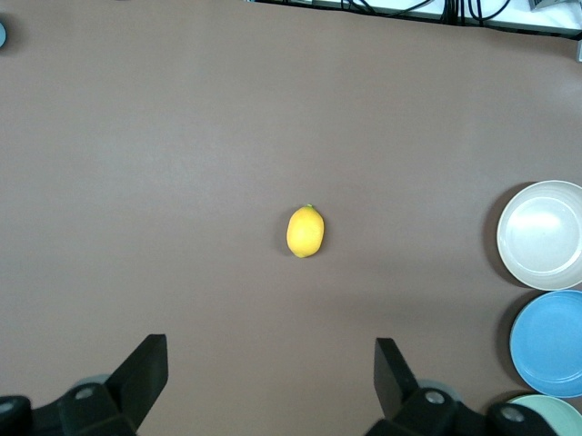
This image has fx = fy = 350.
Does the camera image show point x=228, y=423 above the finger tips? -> No.
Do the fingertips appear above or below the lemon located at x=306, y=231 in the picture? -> The fingertips appear below the lemon located at x=306, y=231 in the picture.
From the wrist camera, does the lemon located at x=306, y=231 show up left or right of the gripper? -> Right, no doubt.
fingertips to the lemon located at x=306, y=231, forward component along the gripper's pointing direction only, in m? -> Roughly 0.431 metres ahead of the tips.
